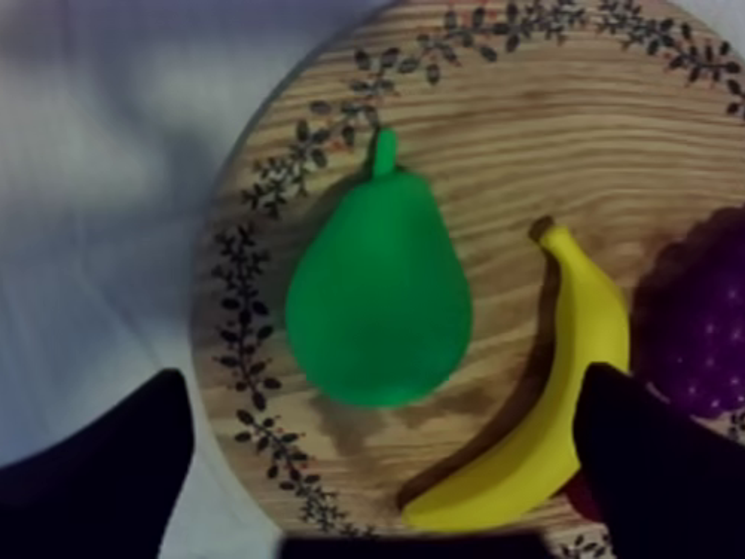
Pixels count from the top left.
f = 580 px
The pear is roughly 2.6 inches across.
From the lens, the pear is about 7.8 inches away.
